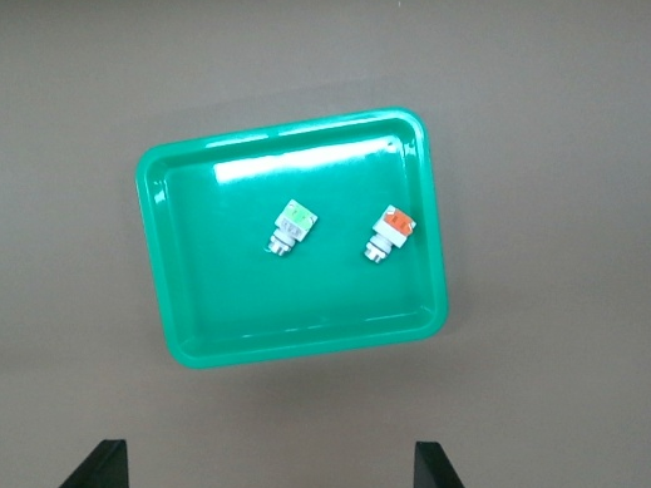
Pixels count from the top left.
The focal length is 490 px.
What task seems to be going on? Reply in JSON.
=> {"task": "picking up or placing small parts in a tray"}
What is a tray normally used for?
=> Holding or carrying items
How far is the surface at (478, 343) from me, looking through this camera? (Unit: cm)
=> 59.7 centimetres
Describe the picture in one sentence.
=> Two small white parts, one with a green top and one with an orange top, lie in a green tray on a plain grey-brown surface, with two dark gripper fingers at the bottom edge.
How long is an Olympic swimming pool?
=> 50 metres
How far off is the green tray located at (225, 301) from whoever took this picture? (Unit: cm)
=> 59.5 centimetres
